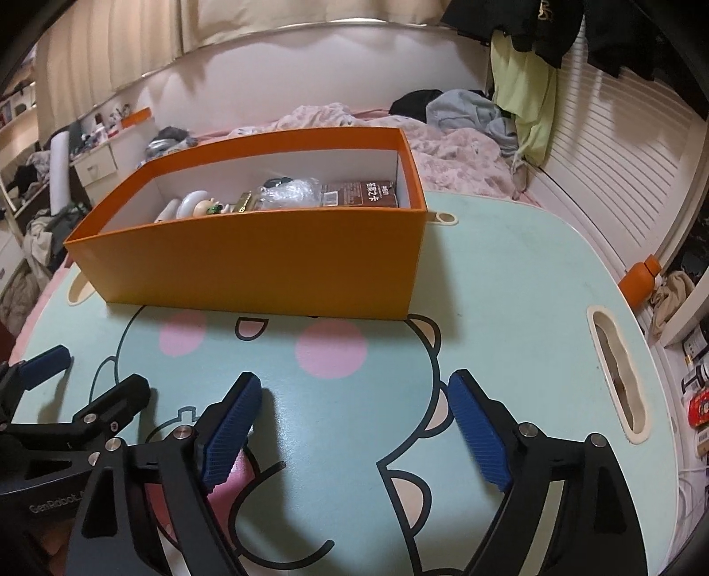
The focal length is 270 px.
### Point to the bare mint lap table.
(509, 266)

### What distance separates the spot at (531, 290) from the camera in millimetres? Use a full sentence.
In camera coordinates, the spot at (531, 290) has a depth of 157 millimetres.

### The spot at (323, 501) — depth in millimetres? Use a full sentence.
The range from the camera to the spot at (323, 501) is 88 millimetres.

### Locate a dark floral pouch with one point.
No dark floral pouch in view, so I can't say.

